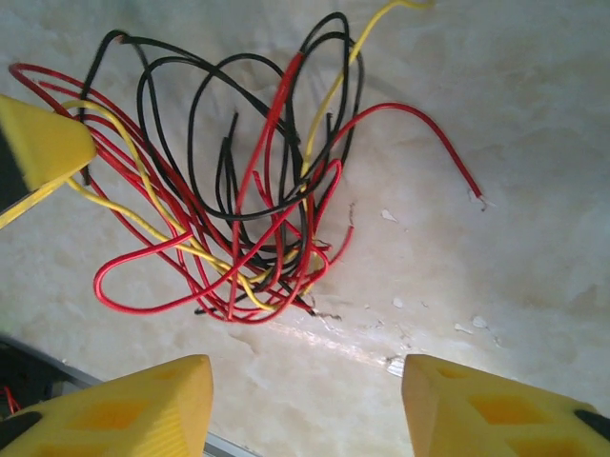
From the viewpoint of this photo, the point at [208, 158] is 0.28 metres away.
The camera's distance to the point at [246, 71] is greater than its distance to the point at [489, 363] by 0.05 metres.
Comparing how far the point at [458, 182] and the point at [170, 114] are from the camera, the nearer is the point at [458, 182].
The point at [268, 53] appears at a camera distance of 0.25 metres.
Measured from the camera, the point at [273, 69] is 0.25 metres away.
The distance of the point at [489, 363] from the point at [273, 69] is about 0.23 metres.
